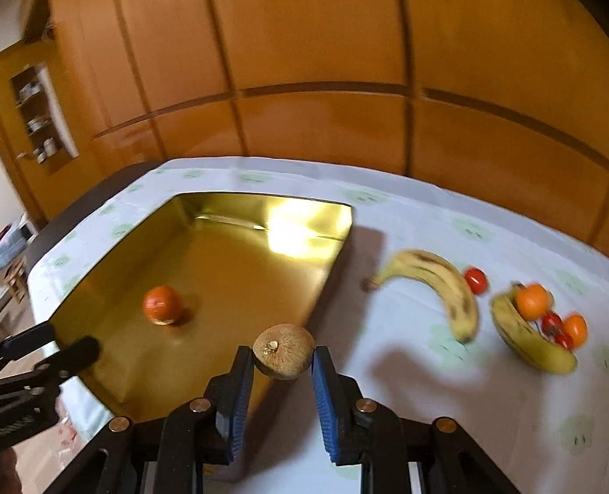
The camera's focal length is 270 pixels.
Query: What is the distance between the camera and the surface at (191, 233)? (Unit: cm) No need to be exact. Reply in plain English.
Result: From where the picture was taken, the surface at (191, 233) is about 38 centimeters away.
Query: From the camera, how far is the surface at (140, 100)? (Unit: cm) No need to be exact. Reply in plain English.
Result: The surface at (140, 100) appears at a camera distance of 67 centimeters.
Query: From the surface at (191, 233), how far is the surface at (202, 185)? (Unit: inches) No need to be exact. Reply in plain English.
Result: From the surface at (191, 233) to the surface at (202, 185) it is 7 inches.
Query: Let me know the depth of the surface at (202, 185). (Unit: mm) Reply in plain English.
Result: The surface at (202, 185) appears at a camera distance of 509 millimeters.
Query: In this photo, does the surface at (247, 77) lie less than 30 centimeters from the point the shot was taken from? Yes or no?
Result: no
